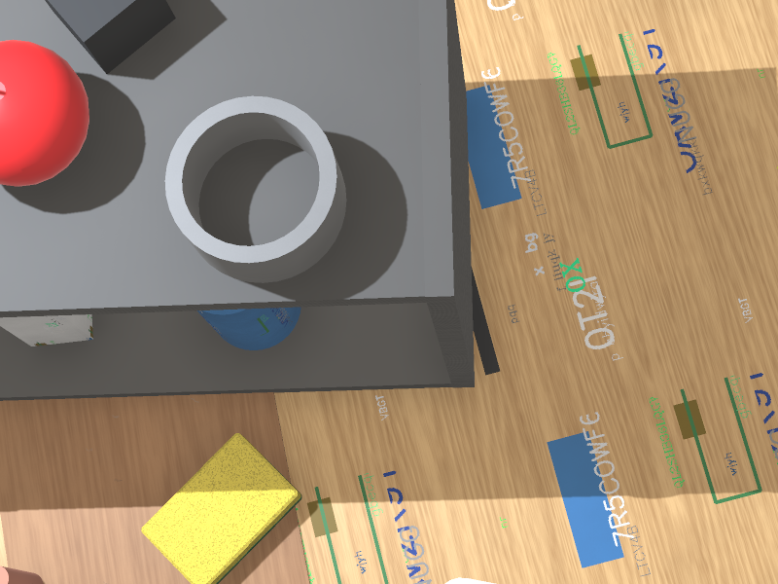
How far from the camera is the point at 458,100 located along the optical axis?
1138 mm

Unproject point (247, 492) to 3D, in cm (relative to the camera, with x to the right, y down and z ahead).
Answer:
(-10.1, 14.3, 122.9)

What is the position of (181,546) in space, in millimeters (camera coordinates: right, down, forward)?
(-148, 182, 1225)

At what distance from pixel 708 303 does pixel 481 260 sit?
6.68 inches

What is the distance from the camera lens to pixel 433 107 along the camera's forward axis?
0.986m

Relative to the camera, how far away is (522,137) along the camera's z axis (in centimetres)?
129.9

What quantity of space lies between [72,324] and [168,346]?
81mm

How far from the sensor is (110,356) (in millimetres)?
1273

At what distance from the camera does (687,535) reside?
122.4 centimetres

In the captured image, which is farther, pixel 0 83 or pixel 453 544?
pixel 453 544

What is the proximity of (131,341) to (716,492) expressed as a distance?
0.441 metres

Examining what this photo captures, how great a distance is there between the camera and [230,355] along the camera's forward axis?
126.5 cm

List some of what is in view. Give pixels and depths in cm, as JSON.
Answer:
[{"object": "sponge", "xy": [222, 512], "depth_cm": 122.8}]

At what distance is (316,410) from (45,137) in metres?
0.395

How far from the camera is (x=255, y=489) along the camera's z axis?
1229mm

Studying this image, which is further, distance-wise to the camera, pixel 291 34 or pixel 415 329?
pixel 415 329

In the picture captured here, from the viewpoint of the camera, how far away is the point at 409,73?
3.257 feet

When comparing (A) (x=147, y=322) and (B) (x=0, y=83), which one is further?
(A) (x=147, y=322)
